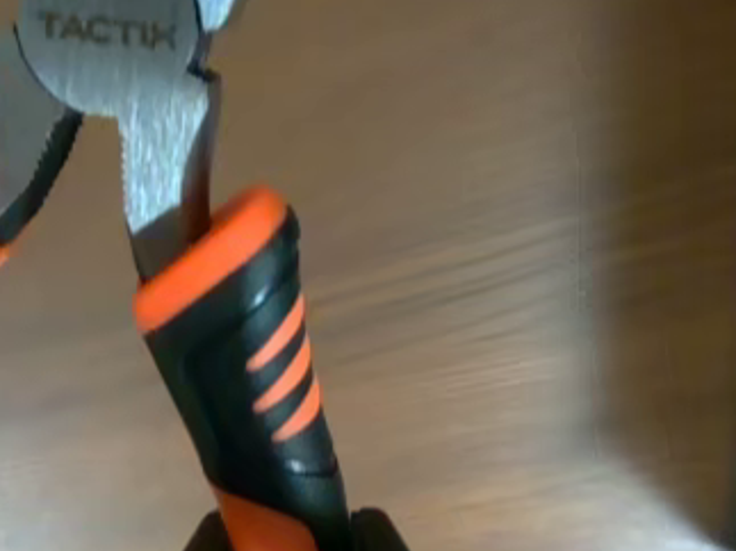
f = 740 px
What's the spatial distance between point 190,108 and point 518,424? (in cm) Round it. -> My estimate is 20 centimeters.
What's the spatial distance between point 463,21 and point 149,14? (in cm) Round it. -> My estimate is 16 centimeters.
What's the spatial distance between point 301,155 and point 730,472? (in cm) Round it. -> My estimate is 19 centimeters.
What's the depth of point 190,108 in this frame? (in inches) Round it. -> About 3 inches.
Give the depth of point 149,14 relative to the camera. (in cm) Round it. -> Its depth is about 7 centimeters.
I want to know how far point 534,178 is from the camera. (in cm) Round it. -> The camera is 23 centimeters from point 534,178.
